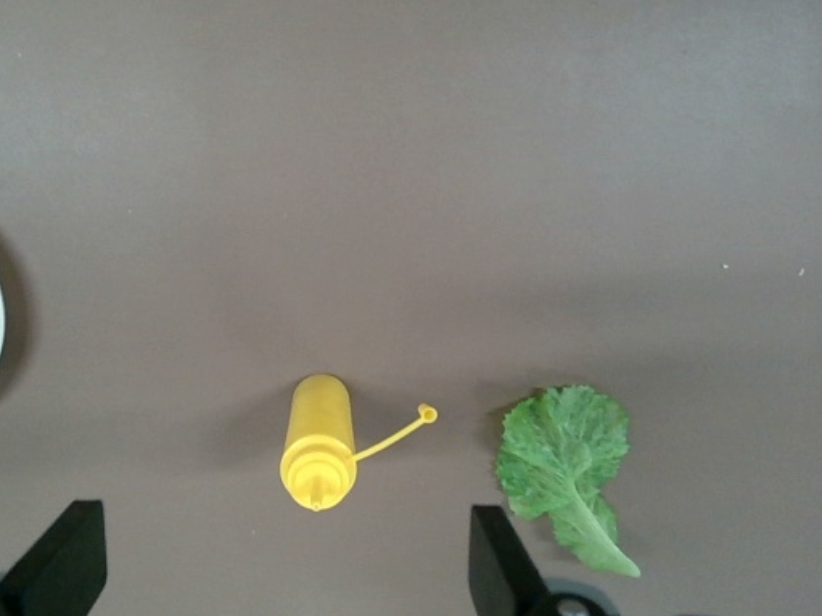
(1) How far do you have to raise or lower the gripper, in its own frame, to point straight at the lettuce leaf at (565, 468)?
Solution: The up/down move of the end effector in its own frame that lines it up with the lettuce leaf at (565, 468) is 12.6 centimeters down.
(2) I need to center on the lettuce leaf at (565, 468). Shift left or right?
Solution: Horizontally, the lettuce leaf at (565, 468) is offset from the gripper to the right.
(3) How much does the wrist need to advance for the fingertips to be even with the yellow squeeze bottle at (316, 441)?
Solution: Counting only the direction the gripper points, the yellow squeeze bottle at (316, 441) is ahead of the jaw tips by 21.8 centimeters.
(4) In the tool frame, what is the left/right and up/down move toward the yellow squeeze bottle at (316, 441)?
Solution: To line the gripper up with the yellow squeeze bottle at (316, 441) in its own frame, it should move 0.2 centimeters to the right and 5.9 centimeters down.
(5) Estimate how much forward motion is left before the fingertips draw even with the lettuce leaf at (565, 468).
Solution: The forward offset of the lettuce leaf at (565, 468) from the gripper's fingertips along the approach axis is 33.4 centimeters.
